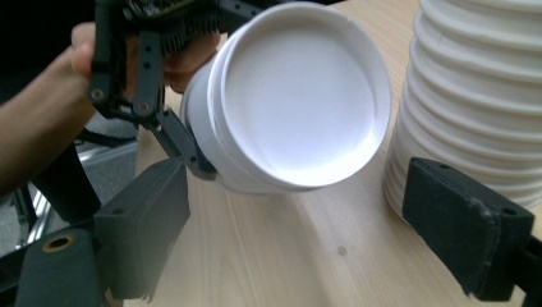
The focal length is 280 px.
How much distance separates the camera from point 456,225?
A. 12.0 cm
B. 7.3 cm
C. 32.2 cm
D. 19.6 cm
B.
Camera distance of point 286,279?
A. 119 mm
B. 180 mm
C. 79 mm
B.
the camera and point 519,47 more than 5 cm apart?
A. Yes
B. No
A.
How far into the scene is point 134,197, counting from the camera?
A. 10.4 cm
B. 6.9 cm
B.
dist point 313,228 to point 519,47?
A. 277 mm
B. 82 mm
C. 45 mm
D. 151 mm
D.
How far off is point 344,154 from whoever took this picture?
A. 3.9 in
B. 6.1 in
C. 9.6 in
A.
